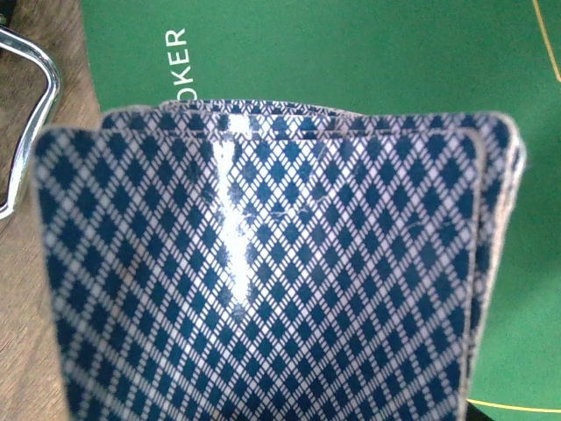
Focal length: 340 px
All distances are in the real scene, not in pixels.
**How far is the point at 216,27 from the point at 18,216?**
16.0 cm or so.

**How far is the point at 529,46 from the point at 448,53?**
3.6 cm or so.

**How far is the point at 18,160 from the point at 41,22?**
7.3 cm or so.

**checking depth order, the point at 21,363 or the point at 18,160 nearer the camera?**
It's the point at 18,160.

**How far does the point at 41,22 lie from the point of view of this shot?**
17.7 cm from the camera.

